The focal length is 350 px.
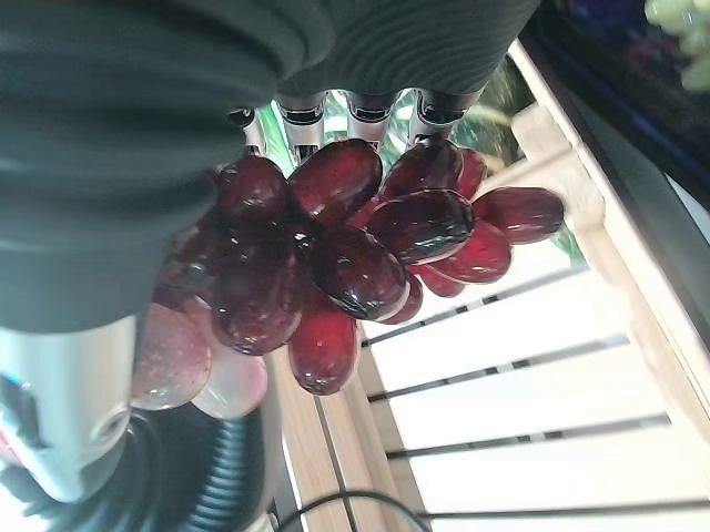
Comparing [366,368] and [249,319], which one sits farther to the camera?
[366,368]

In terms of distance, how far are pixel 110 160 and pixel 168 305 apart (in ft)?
0.15

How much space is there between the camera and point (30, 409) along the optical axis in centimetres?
5.1

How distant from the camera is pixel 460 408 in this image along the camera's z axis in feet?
1.47

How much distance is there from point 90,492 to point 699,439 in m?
0.44

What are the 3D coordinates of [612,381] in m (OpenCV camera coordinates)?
(0.274, 0.102, 0.351)

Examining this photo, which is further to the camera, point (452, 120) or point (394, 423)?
point (394, 423)

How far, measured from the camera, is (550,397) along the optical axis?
38.6 cm

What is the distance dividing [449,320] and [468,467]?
18.7cm

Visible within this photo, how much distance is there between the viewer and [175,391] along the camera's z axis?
0.08 meters

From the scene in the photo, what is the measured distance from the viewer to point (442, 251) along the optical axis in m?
0.08

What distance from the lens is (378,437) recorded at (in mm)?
500

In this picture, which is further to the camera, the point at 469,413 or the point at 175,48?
the point at 469,413

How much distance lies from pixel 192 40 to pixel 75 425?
0.06 meters

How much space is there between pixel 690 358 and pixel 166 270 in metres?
0.34

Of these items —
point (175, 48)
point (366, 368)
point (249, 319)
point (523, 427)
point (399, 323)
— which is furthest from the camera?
point (366, 368)

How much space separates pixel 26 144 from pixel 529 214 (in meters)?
0.11

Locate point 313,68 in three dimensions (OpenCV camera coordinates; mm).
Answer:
(-4, -36, 60)

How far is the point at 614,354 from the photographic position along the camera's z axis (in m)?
0.35

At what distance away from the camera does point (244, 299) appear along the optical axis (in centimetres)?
7.2

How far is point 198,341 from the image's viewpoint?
79mm

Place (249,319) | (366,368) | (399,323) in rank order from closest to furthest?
(249,319)
(399,323)
(366,368)

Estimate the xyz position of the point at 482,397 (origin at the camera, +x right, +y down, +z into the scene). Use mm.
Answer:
(177, 144, 432)
